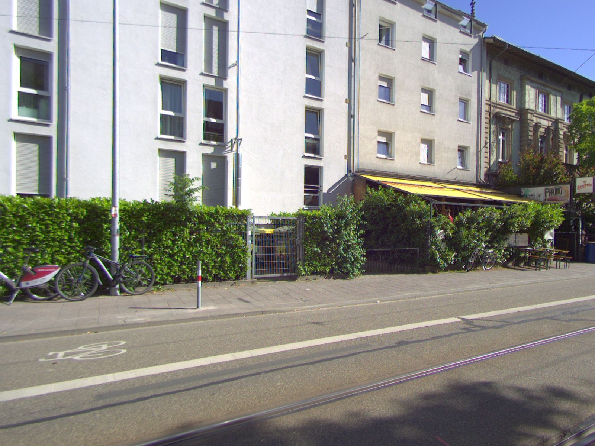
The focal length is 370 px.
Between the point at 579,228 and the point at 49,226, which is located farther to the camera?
the point at 579,228

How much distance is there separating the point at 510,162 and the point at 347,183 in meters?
14.4

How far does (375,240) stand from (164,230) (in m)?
9.12

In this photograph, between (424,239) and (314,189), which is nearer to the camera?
(424,239)

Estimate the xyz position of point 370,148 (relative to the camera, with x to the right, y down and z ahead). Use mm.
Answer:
(3855, -3734, 18955)

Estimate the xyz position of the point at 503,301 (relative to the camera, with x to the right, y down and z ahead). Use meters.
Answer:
(4.46, 1.64, 7.65)

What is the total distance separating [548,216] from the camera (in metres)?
15.7

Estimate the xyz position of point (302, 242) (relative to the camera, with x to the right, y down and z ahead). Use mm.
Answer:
(149, 537, 10531)

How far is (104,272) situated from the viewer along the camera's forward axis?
26.4ft

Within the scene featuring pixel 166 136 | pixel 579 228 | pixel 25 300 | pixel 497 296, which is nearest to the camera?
pixel 25 300

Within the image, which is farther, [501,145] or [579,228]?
[501,145]

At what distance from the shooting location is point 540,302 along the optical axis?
7268mm

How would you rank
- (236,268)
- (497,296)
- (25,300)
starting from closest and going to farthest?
(25,300) < (497,296) < (236,268)

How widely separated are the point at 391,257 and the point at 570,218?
11529 millimetres

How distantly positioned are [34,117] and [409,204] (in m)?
13.1

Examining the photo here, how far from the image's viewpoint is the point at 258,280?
9.90m

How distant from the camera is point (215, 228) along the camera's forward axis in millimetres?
9510

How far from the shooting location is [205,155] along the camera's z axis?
15209mm

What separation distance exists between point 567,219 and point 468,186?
519 centimetres

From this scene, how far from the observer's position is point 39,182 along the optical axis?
12.7 meters

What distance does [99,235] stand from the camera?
829cm

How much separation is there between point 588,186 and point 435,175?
734 cm

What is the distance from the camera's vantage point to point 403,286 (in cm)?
972
